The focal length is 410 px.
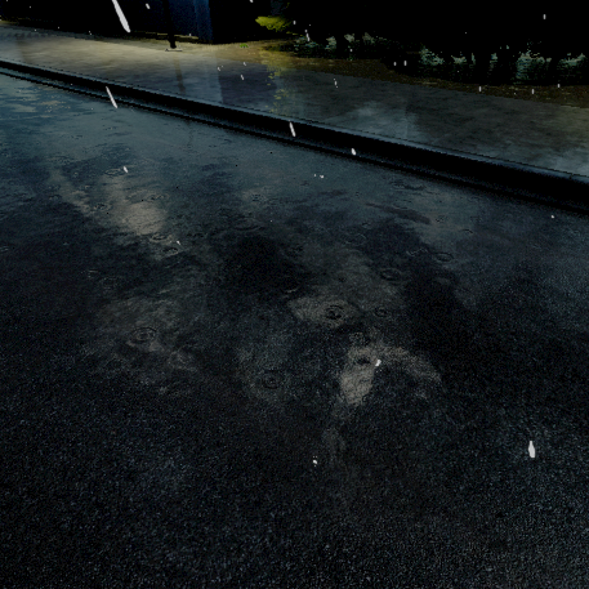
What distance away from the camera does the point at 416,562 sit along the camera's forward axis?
6.81ft

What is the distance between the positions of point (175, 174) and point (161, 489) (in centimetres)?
558

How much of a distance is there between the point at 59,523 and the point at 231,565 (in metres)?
1.04

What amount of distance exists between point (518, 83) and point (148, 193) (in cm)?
1242

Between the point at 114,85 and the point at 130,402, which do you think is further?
the point at 114,85

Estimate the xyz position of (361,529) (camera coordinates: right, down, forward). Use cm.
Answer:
(39, 135, 224)

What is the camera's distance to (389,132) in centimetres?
799

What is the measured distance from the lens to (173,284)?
173 inches

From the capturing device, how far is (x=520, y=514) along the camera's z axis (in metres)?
2.25

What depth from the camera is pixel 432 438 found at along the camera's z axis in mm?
2711

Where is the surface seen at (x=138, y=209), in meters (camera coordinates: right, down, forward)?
(-2.10, -1.13, 5.93)

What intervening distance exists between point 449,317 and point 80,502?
3.21m

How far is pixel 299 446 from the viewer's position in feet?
8.90

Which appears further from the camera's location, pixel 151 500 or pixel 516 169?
pixel 516 169

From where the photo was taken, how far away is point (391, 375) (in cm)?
321

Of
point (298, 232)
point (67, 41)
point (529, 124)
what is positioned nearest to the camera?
point (298, 232)

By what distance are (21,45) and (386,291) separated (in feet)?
69.7

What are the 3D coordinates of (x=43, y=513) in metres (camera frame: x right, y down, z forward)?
(-1.46, 1.29, 2.43)

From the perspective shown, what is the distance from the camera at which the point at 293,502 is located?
2.40 meters

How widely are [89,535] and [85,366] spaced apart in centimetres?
146

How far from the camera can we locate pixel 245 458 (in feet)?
8.73

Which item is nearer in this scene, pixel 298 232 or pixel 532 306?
pixel 532 306

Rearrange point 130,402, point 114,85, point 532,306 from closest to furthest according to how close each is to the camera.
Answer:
point 130,402 → point 532,306 → point 114,85
